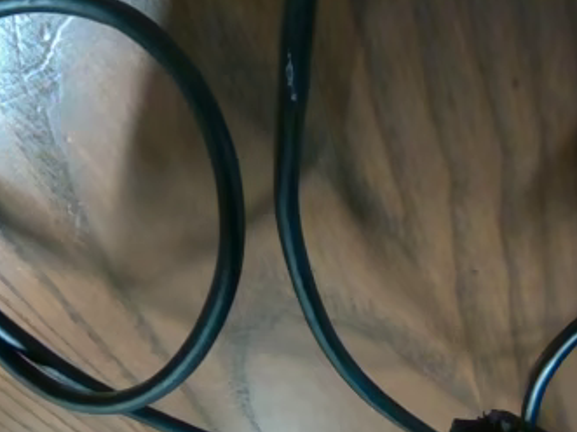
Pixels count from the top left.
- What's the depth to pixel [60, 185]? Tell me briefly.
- I'd say 12.1 cm.
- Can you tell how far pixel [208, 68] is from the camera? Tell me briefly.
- It's 10.9 cm away.
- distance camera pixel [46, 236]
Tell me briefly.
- 12.9 cm, roughly.
